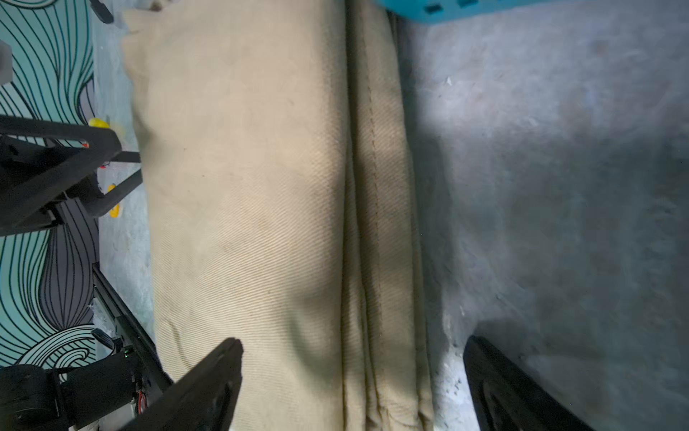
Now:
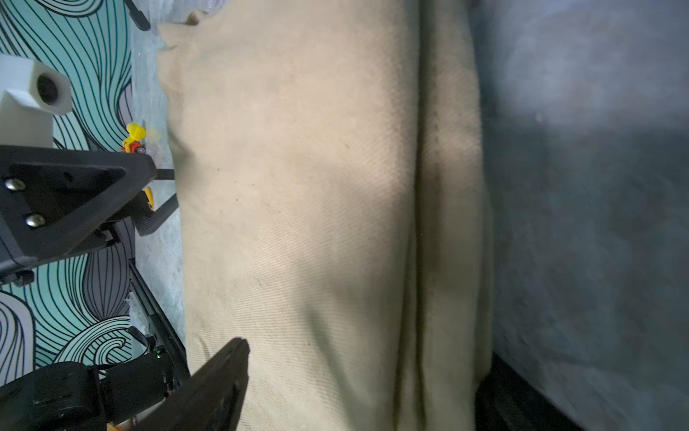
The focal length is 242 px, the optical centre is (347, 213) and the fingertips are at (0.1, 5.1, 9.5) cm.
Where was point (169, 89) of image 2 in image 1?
[133, 73]
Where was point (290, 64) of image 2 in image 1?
[244, 44]
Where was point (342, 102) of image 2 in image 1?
[289, 81]
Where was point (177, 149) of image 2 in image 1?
[143, 132]
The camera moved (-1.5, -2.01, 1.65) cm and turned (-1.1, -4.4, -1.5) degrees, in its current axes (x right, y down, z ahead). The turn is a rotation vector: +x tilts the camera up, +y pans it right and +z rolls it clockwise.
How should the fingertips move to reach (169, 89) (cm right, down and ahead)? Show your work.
Match in image 1: (133, 73)
Lens distortion: small, but non-square pixels can throw off triangulation
Depth ≈ 18.6 cm
Right of the camera ≈ -13.8 cm
Down from the camera ≈ -8.9 cm
From the fingertips = (right, down, depth) - fingertips = (-13.8, -8.9, 18.6) - (0.1, 5.1, 9.5) = (-13.9, -14.0, 9.1) cm
If I closed now, would that point be between the fingertips? no
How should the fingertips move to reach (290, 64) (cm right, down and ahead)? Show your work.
Match in image 1: (244, 44)
Lens distortion: small, but non-square pixels can throw off triangulation
Depth ≈ 9.5 cm
Right of the camera ≈ -2.2 cm
Down from the camera ≈ -5.5 cm
From the fingertips = (right, down, depth) - fingertips = (-2.2, -5.5, 9.5) - (0.1, 5.1, 9.5) = (-2.3, -10.6, 0.0) cm
If I closed now, would that point be between the fingertips? no
